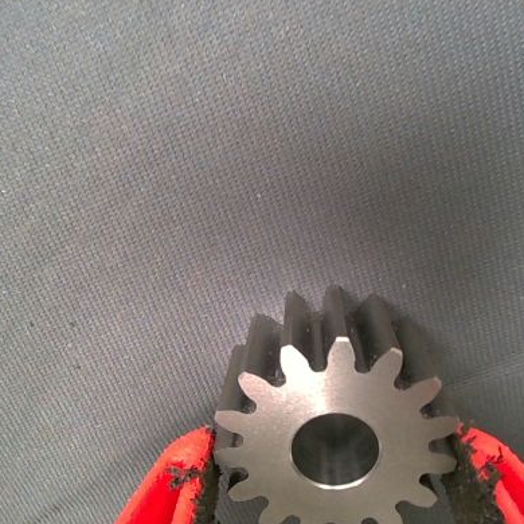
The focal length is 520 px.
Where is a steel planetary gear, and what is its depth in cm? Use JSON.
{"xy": [328, 431], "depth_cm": 9.5}
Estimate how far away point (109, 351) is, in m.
0.107
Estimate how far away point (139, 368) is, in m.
0.108
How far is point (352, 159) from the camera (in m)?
0.091
